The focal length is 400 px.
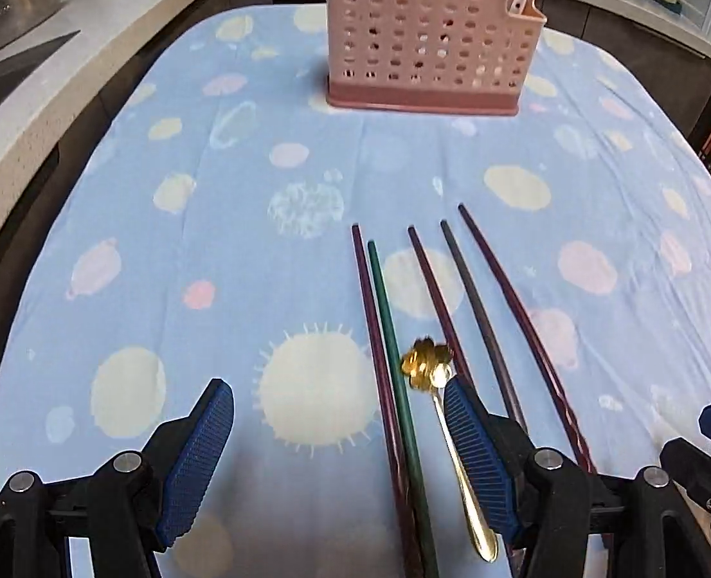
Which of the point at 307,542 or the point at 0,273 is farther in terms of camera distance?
the point at 0,273

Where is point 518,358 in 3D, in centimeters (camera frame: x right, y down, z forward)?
(9.0, 3.9, 20.4)

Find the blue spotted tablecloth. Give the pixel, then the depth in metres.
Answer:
[232,219], 0.247 metres

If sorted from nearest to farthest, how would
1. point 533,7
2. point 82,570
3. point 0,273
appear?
1. point 82,570
2. point 0,273
3. point 533,7

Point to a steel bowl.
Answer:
(13, 10)

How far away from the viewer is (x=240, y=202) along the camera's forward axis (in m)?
0.254

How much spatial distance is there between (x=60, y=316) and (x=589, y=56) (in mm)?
674

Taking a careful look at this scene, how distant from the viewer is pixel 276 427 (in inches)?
7.17

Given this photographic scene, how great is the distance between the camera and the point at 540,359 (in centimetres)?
20.3

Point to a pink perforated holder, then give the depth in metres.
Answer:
(425, 33), 0.254 metres

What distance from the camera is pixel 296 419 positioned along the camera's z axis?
18.5 centimetres

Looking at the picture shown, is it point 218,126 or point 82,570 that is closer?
point 82,570

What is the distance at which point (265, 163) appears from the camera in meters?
0.275

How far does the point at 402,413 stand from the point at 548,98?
36.2 centimetres

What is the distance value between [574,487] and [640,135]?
17.42 inches

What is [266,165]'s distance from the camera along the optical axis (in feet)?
0.898

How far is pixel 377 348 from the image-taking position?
0.205 metres

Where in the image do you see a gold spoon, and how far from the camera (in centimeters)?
(423, 362), 19.2 centimeters

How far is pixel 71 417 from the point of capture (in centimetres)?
17.4

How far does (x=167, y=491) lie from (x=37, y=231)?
32.6 centimetres

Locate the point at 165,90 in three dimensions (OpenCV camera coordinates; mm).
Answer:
(-194, -205, 337)
